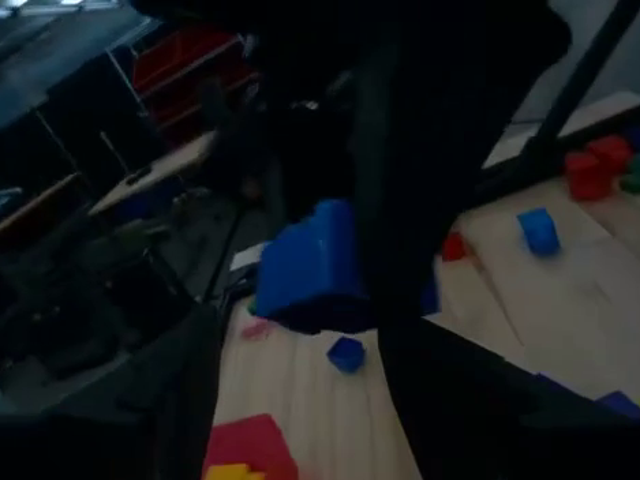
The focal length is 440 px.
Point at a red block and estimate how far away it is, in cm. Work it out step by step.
Position in the image: (612, 149)
Edge pixels: (599, 139), (628, 164)
Size in the image = sqrt((628 - 599)^2 + (164 - 139)^2) = 38 px
Real size: about 5.2 cm
Distance from the camera = focal length * real size / size in the image = 440 * 5.2 / 38 = 60.2 cm
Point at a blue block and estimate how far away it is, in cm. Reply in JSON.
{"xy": [535, 220], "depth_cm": 51.8}
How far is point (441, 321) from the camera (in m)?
0.513
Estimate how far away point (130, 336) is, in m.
2.727
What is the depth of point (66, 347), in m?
2.883
